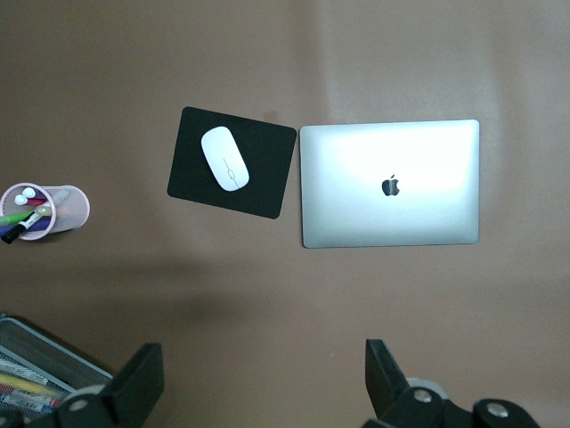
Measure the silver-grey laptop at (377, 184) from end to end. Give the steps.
True size ≈ 30.1 cm
Endpoints: (301, 187), (478, 181)
Apparent size = √((478 − 301)² + (187 − 181)²) = 177 px
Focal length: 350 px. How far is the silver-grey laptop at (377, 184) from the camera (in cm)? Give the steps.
Distance = focal length × true size ÷ apparent size = 350 × 30.1 ÷ 177 = 59.5 cm
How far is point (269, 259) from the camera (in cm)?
62.0
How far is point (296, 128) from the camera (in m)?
0.60
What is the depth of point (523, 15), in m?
0.56
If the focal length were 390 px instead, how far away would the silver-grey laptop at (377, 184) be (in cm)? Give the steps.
Distance = focal length × true size ÷ apparent size = 390 × 30.1 ÷ 177 = 66.3 cm
